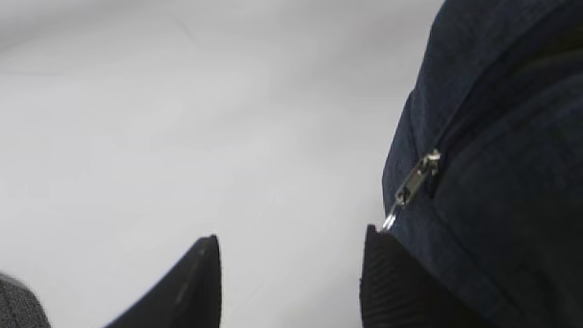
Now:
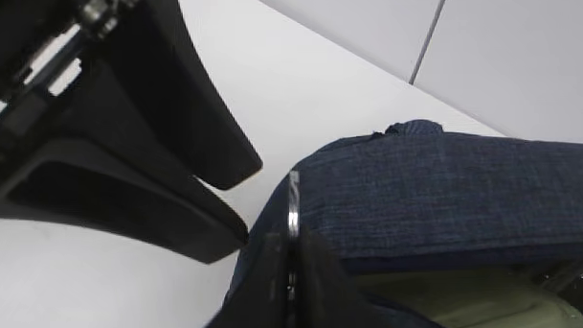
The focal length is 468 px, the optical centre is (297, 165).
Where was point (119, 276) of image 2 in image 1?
[264, 81]
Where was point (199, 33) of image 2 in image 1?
out of view
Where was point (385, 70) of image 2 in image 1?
out of view
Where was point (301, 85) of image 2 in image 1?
out of view
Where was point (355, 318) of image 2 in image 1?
on the gripper
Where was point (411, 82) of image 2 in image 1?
out of view
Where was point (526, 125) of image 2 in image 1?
out of view
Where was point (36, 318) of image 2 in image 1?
[183, 110]
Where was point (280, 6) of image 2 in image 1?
out of view
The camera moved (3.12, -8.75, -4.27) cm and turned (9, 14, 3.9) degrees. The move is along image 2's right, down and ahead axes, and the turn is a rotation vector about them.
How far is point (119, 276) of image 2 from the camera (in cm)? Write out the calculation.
Match in image 1: (264, 81)
Lens distortion: small
Corrected for the turn = (264, 81) rotated by (-9, -14, -3.9) degrees = (143, 160)
Shift in y = 160 - 276 = -116 px
Pixels from centre = 160 - 165 = -5 px
Depth = (focal length * move down - pixels from centre * move ahead) / shift = (468 * (-8.75) - (-5) * (-4.27)) / (-116) = (-4095 - 21.35) / (-116) = -4116.35 / (-116) = 35.5 cm
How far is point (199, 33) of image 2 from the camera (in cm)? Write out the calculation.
Match in image 1: out of view, so can't triangulate
Depth by eye ≈ 62.3 cm
